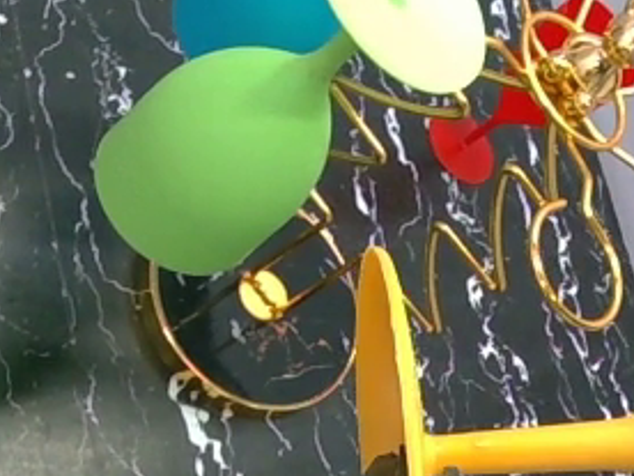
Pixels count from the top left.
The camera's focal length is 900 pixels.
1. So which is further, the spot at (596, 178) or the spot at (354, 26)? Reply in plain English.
Looks like the spot at (596, 178).
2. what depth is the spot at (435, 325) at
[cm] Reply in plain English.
Around 68.0 centimetres.
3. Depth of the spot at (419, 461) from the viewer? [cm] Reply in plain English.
Somewhere near 13.2 centimetres.
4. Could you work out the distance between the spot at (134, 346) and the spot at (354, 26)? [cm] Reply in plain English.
Looks like 31.1 centimetres.
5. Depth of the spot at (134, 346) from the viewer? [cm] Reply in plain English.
Looks like 55.2 centimetres.
